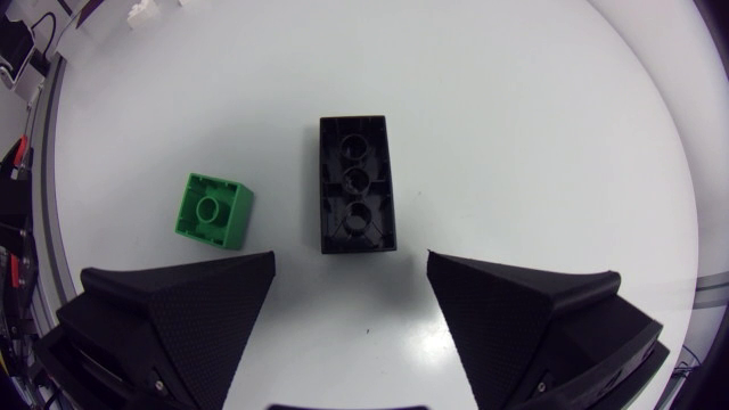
What's the distance to the spot at column 432, row 363 from the camera position in m? Round it.
Answer:
about 0.11 m
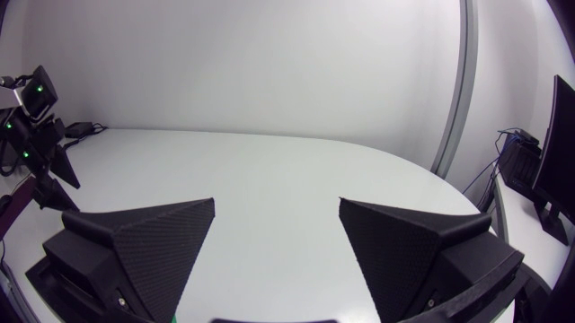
What's the distance to the spot at column 301, row 74 from the camera position in m? Round it.
Answer:
about 0.68 m
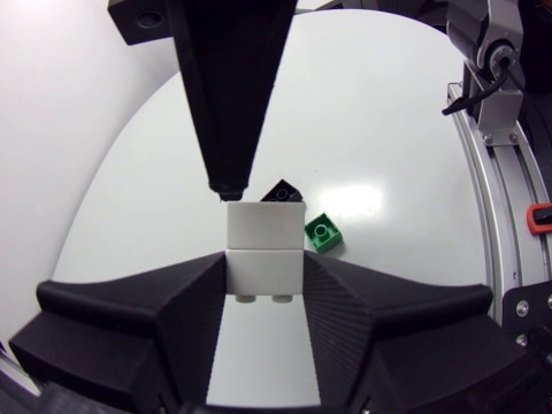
What's the distance to the spot at column 205, row 228 from the camera position in m? Round it.
Answer:
about 0.36 m
